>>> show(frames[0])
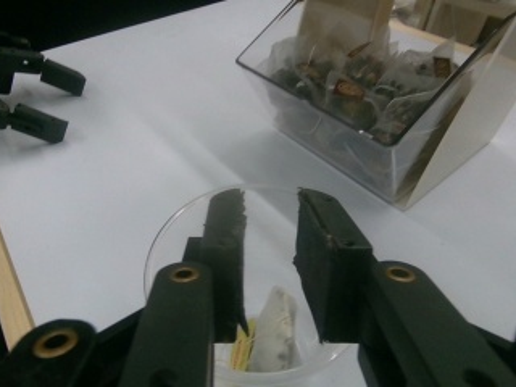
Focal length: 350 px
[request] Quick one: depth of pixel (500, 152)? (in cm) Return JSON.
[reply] {"answer_cm": 29.8}
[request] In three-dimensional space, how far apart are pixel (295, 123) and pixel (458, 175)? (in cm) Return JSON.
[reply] {"answer_cm": 13.3}
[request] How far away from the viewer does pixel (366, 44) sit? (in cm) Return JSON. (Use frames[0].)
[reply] {"answer_cm": 28.1}
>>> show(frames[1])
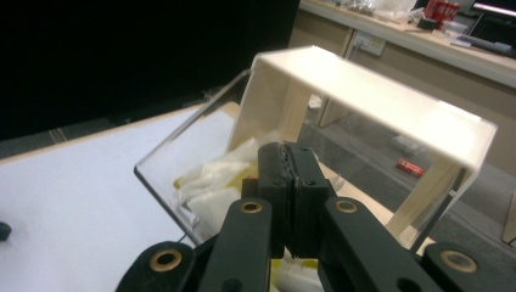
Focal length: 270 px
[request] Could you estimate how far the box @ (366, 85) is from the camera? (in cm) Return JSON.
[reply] {"answer_cm": 16.5}
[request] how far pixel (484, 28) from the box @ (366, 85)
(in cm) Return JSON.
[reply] {"answer_cm": 437.4}
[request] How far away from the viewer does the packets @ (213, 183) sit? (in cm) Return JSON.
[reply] {"answer_cm": 14.7}
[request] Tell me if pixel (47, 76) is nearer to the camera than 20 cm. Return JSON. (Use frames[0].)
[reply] {"answer": false}
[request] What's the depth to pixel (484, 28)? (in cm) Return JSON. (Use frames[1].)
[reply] {"answer_cm": 325.9}
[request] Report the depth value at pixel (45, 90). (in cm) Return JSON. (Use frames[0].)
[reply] {"answer_cm": 35.7}
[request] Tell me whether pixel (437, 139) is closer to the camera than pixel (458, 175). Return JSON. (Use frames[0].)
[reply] {"answer": true}
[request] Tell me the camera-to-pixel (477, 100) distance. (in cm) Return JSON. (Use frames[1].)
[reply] {"answer_cm": 116.5}
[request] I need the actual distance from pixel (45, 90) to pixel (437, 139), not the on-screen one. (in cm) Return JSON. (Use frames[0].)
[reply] {"answer_cm": 36.9}
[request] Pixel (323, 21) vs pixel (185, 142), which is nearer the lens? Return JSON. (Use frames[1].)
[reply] {"answer": "pixel (185, 142)"}
